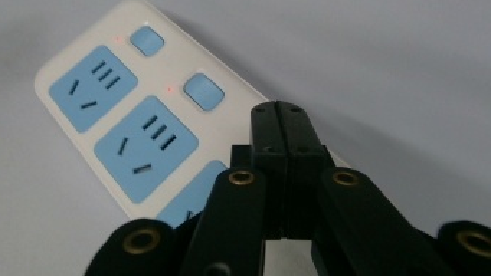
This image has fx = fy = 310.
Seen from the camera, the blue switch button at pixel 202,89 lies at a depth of 13 cm.
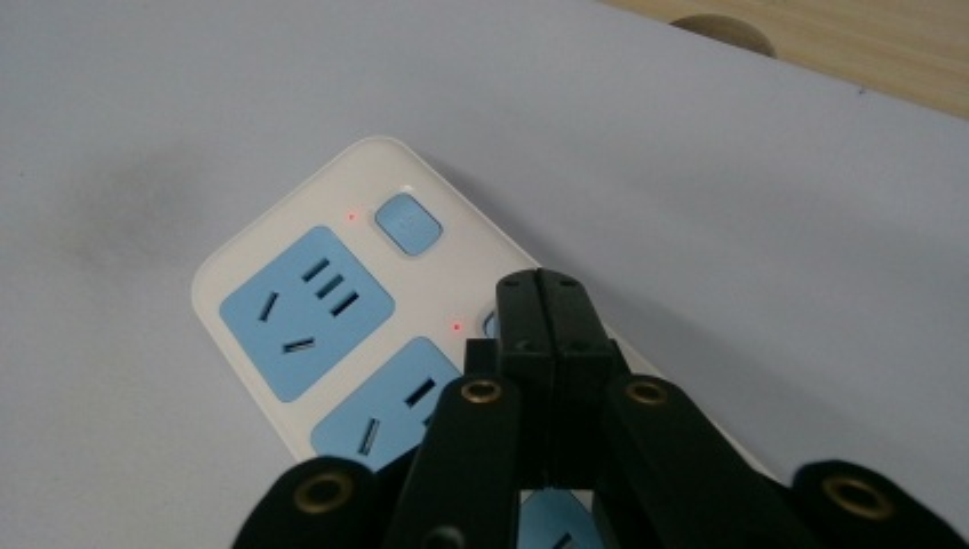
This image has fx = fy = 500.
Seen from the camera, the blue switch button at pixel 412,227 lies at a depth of 13 cm.
